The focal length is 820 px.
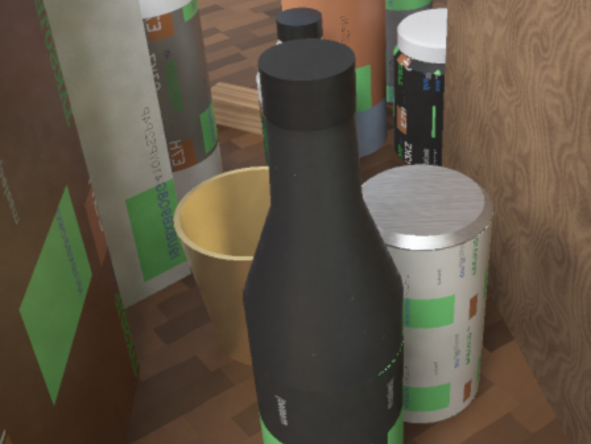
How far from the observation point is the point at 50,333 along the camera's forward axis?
0.328 metres

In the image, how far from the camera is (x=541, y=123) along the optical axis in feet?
1.254

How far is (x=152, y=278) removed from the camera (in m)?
0.520

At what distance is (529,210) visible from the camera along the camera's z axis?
0.415 m

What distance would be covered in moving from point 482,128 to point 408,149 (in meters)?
0.144

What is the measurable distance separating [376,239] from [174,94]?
28.5 cm

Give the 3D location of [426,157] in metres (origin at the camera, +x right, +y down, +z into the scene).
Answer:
(0.097, -0.047, 0.604)

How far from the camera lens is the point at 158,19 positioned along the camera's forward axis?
0.506 m

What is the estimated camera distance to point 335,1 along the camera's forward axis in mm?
563

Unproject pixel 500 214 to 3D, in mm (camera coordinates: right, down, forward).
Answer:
(116, -4, 460)

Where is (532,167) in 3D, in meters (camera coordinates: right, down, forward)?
(0.117, -0.027, 0.402)

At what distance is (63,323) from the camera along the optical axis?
345 mm

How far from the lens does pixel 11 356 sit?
0.940ft

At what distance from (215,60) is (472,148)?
0.378 meters

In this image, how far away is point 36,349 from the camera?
311mm

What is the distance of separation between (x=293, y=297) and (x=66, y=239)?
0.405 ft

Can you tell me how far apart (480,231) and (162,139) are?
20.4 cm
